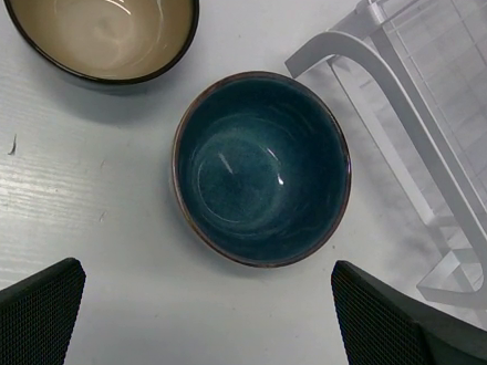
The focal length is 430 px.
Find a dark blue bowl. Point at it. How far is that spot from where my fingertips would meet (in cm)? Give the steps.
Where the fingertips would meet: at (205, 267), depth ≈ 14.9 cm
Dark blue bowl: at (261, 167), depth ≈ 36.9 cm
Forward = object depth − fingertip depth = 36.9 − 14.9 = 22.0 cm
Right of the fingertips ≈ 3.9 cm
Down from the fingertips ≈ -5.9 cm
Straight-line distance = √(forward² + right² + down²) = √(22.0² + 3.9² + (-5.9)²) = 23.1 cm
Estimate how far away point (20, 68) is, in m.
0.314
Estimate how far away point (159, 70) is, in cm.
28.5
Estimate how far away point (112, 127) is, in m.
0.335
